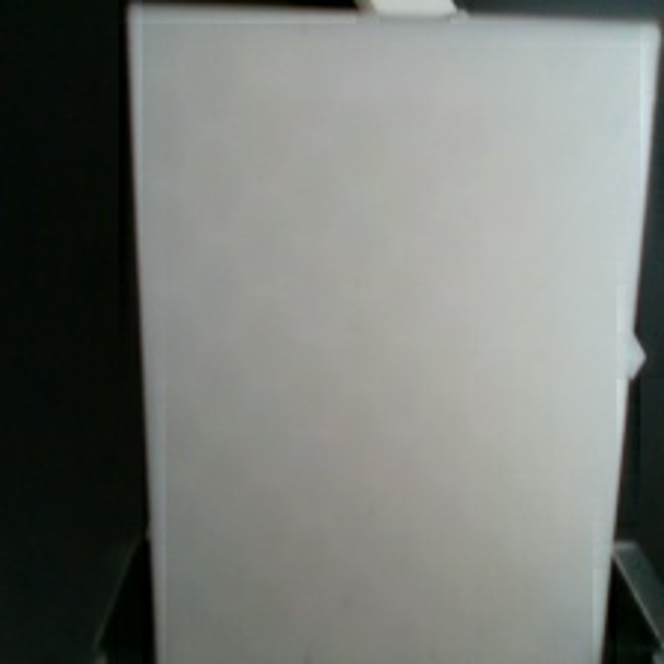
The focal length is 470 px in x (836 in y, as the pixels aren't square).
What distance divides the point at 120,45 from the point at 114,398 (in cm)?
9.2

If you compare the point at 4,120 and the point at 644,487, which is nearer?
the point at 4,120

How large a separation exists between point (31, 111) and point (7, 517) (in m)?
0.113

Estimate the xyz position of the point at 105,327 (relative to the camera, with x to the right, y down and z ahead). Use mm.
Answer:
(-109, 0, 221)

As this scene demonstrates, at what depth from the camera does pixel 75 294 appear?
217 millimetres

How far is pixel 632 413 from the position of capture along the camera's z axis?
25.4cm

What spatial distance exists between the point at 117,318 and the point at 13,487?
72mm

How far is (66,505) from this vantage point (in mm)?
232

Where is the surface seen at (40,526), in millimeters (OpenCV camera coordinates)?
(-147, 56, 233)

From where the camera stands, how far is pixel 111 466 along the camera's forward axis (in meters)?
0.231

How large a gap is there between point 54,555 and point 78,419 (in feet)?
0.146

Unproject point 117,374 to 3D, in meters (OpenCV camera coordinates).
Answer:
(-0.105, 0.013, 0.225)

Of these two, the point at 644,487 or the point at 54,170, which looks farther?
the point at 644,487

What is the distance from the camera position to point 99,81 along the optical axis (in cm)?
20.3

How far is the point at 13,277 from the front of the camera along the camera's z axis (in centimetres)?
21.3

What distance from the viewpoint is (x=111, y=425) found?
8.98 inches

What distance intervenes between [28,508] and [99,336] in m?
0.063

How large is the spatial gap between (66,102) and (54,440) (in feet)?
0.297

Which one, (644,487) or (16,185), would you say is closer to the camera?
(16,185)

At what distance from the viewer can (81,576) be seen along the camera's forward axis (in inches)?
9.41

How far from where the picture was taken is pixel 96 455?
23.0 centimetres
